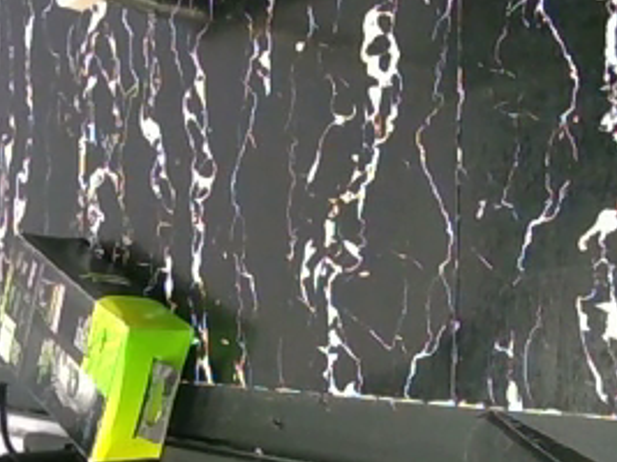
Q1. Which object, the surface at (576, 276) or the surface at (167, 278), has more distance to the camera?
1: the surface at (167, 278)
2: the surface at (576, 276)
A1. 1: the surface at (167, 278)

Q2. What's the depth to the surface at (571, 165)?
1: 0.56 metres
2: 0.28 metres
3: 0.39 metres
A2. 3: 0.39 metres

Q3. Okay, the surface at (486, 444) versus the surface at (377, 419): which one's closer to the camera?
1: the surface at (486, 444)
2: the surface at (377, 419)
A3. 1: the surface at (486, 444)

Q4. Taking 0.79 metres as the threshold, is the surface at (306, 336) beyond it from the camera?
1: No
2: Yes
A4. 1: No

Q5. How far is the surface at (571, 165) to the surface at (377, 419)?
1: 0.09 metres
2: 0.16 metres
A5. 2: 0.16 metres

Q6. Checking: how far is the surface at (576, 276) from the surface at (167, 278)?
1: 0.44 metres
2: 0.30 metres
A6. 2: 0.30 metres

Q7. Report the depth value at the surface at (135, 158).
1: 0.31 metres
2: 0.65 metres
3: 1.40 metres
A7. 2: 0.65 metres

